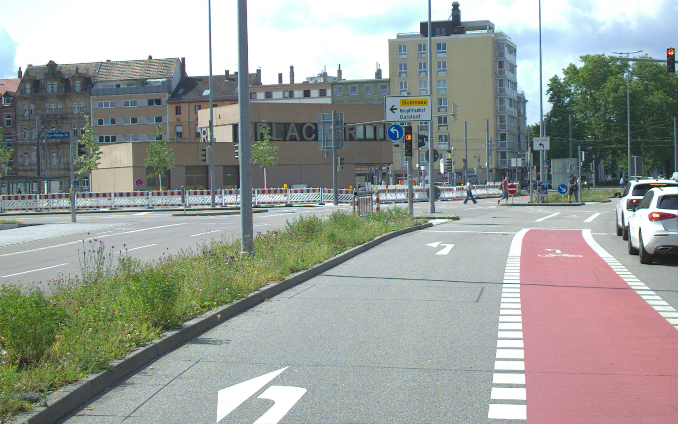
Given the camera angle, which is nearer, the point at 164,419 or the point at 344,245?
the point at 164,419

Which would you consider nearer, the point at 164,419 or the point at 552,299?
the point at 164,419

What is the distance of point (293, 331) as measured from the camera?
12.5m

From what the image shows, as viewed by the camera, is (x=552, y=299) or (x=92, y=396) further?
(x=552, y=299)

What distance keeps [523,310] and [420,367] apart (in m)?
4.80

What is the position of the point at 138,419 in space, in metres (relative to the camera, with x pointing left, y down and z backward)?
(1.29, 1.37, -7.86)

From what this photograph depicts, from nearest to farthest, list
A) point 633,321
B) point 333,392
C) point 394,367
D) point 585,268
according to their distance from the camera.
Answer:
point 333,392
point 394,367
point 633,321
point 585,268

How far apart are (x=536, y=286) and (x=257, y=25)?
639 centimetres

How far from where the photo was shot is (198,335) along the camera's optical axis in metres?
11.7

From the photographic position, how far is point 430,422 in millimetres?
7886

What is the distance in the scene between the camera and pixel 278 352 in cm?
1097

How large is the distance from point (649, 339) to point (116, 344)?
216 inches

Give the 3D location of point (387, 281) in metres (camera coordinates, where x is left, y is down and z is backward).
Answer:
(-0.78, 1.11, -18.40)

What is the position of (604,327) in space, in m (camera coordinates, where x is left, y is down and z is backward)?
(-2.87, 1.27, -12.98)

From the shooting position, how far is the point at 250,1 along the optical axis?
1993 centimetres

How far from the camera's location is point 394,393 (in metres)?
8.86

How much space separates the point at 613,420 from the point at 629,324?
5.57 meters

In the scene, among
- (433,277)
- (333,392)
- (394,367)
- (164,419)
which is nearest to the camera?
(164,419)

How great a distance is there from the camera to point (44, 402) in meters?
7.66

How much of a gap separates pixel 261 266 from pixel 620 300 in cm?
514

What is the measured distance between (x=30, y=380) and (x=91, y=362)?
0.70 meters

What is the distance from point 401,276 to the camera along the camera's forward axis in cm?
1935

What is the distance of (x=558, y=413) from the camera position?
26.6 feet
